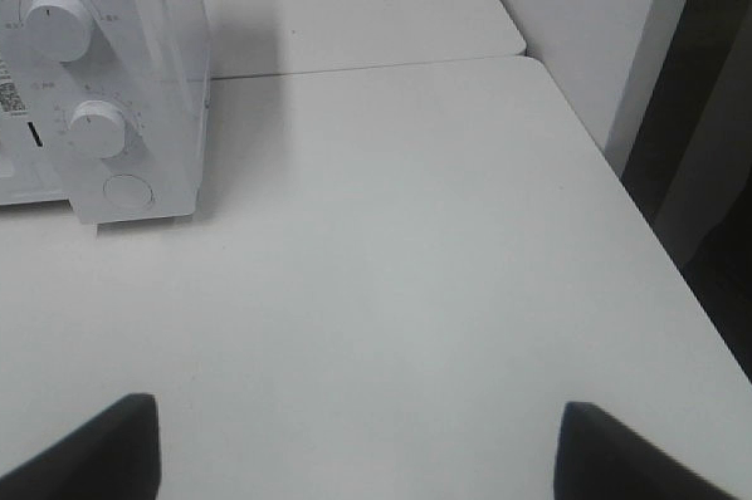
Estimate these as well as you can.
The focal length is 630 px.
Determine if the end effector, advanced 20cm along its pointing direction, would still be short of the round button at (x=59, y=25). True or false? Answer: True
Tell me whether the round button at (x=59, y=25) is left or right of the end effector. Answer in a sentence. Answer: In the photo, the round button at (x=59, y=25) is found to the left of the gripper.
